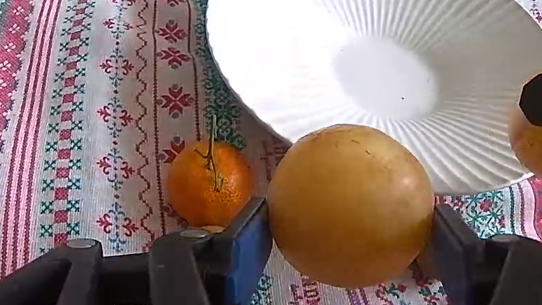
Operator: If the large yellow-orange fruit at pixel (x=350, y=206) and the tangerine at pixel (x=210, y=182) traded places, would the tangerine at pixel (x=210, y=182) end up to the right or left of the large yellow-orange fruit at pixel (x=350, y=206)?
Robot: right
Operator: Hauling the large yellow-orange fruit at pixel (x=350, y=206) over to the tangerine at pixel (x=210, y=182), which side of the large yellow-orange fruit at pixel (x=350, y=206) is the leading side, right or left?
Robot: left
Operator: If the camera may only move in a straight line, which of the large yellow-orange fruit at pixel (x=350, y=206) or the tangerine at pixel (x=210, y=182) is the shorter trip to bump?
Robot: the large yellow-orange fruit
